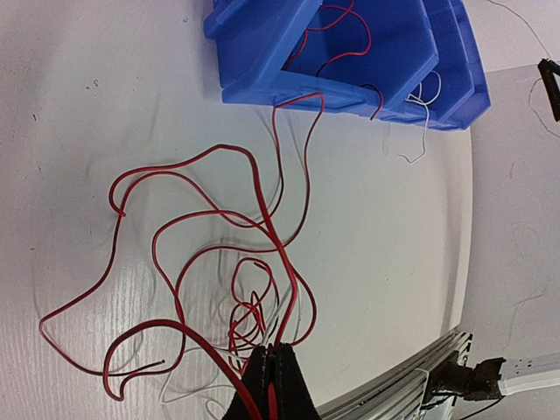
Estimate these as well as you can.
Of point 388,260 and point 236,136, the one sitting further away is point 388,260.
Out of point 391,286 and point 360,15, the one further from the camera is point 391,286.
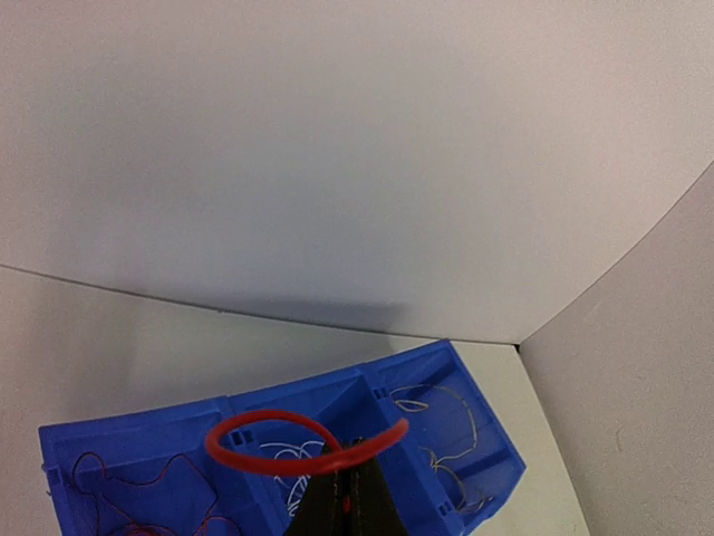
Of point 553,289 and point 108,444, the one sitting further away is point 553,289.
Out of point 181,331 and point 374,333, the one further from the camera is point 374,333.
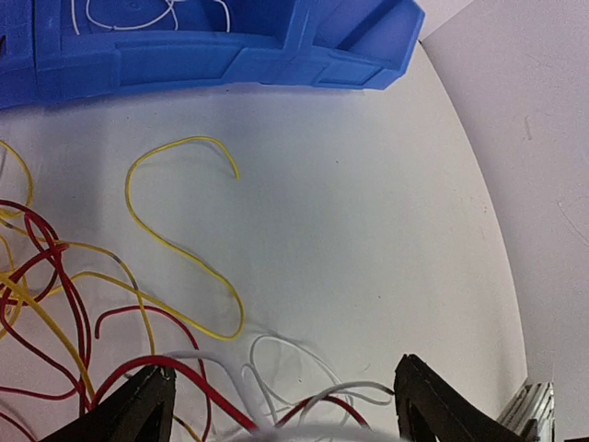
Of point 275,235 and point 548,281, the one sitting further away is point 548,281.
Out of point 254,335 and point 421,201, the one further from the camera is point 421,201.
